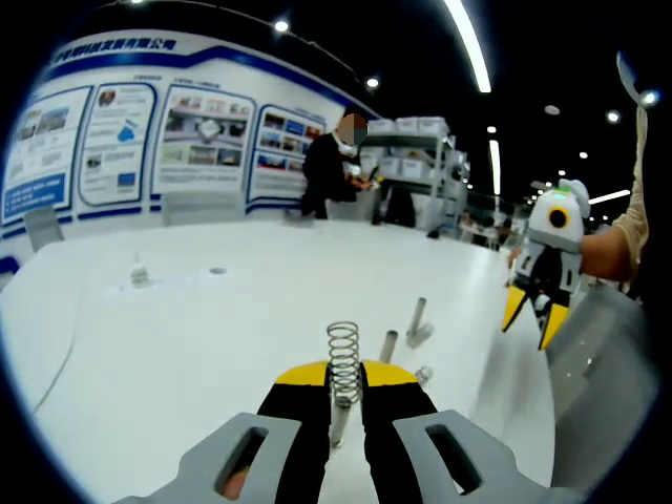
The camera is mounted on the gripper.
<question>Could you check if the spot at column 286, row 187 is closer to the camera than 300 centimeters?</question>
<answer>yes</answer>
